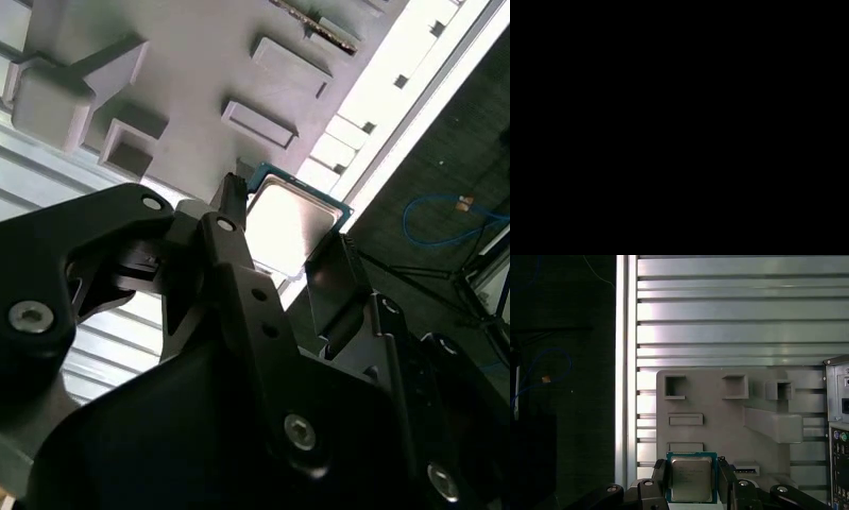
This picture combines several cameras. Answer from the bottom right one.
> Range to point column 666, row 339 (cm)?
36.0 centimeters.
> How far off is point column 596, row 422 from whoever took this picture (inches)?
47.4 inches.
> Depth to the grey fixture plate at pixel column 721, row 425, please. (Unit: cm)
34.3 centimeters.
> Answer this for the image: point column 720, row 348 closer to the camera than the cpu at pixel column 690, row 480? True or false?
False.
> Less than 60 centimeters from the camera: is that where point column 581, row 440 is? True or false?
False.
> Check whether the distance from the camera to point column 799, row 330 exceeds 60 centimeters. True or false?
False.
